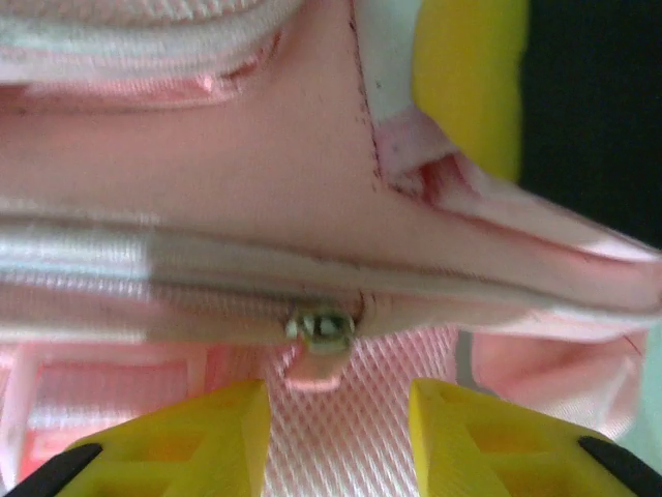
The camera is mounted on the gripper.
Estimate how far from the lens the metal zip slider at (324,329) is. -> approximately 0.071 meters
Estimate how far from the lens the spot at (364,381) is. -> approximately 0.097 meters
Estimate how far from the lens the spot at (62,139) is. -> approximately 0.064 meters
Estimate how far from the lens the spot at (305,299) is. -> approximately 0.071 meters
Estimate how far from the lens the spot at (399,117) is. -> approximately 0.073 meters
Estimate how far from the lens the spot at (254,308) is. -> approximately 0.070 meters
